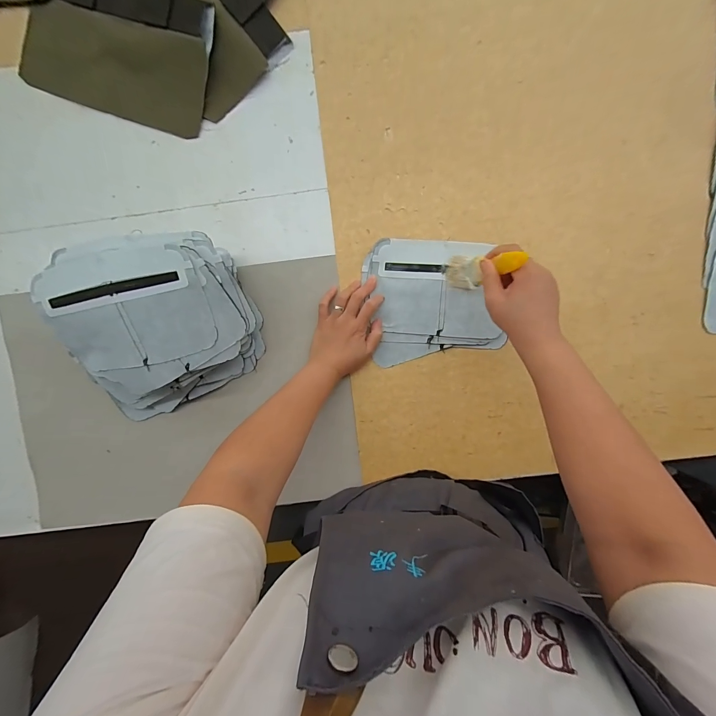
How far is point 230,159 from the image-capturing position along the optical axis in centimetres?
45.2

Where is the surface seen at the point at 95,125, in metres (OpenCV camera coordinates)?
(-0.351, -0.310, 0.438)

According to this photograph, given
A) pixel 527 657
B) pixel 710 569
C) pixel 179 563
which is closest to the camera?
pixel 527 657

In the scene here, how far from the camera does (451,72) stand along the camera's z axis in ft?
1.471

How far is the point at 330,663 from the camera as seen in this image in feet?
0.503

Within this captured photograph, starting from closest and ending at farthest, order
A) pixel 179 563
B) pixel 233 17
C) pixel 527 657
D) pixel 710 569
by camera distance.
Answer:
pixel 527 657
pixel 179 563
pixel 710 569
pixel 233 17

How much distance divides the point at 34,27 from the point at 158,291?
0.397m

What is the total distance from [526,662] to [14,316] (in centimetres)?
69.0

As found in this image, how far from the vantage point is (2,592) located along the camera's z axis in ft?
1.982

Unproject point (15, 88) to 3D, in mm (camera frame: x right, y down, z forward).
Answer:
(-444, -349, 423)

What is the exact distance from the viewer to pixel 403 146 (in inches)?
18.13

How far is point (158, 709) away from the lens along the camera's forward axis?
0.460 ft

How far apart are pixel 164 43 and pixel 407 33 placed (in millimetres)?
311

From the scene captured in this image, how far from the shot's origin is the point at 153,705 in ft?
0.463

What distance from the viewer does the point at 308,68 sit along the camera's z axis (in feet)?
1.461

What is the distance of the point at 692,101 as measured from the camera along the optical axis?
1.467 feet

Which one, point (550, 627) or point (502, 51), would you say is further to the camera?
point (502, 51)

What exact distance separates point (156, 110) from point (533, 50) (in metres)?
0.501

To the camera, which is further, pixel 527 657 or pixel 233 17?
pixel 233 17

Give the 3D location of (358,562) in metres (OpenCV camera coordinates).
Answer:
(0.001, 0.133, 0.211)

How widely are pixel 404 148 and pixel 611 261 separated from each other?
333 mm

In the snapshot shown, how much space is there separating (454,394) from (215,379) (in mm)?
350

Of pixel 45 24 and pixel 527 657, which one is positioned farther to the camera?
pixel 45 24
